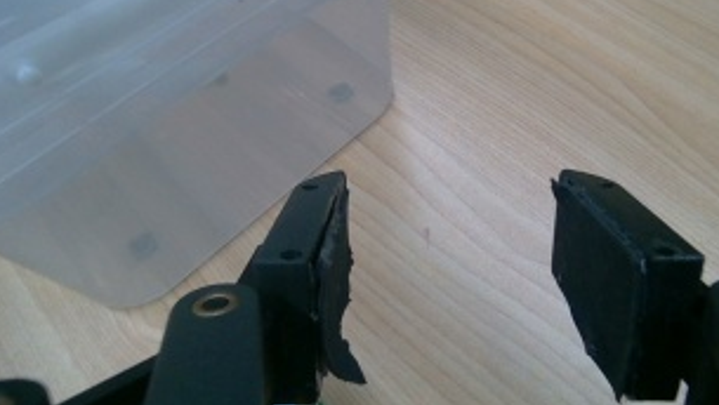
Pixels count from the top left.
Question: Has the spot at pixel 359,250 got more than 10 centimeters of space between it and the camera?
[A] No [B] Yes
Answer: B

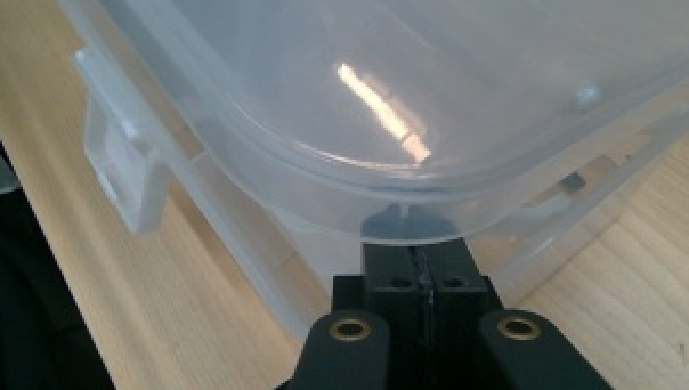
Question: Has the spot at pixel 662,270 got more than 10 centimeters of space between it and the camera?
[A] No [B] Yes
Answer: B

